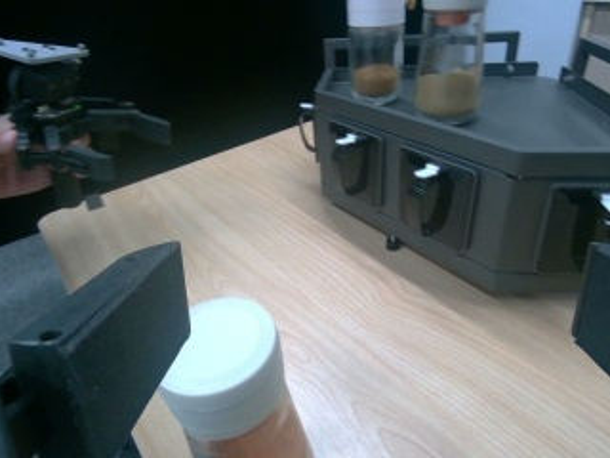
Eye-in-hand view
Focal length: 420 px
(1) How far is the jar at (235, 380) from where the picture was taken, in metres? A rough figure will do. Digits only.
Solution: 0.18
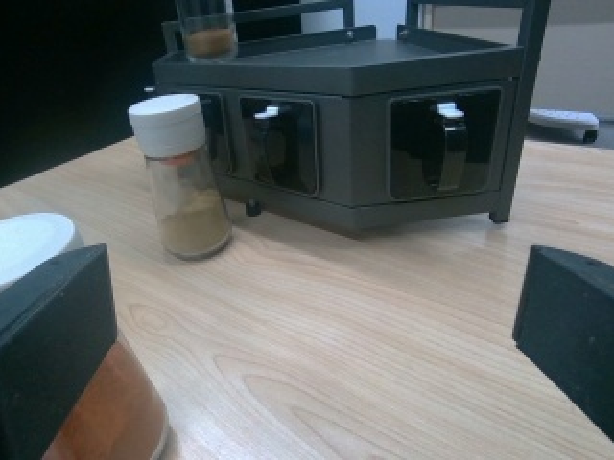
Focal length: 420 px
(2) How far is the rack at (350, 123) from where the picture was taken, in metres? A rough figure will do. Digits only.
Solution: 0.32
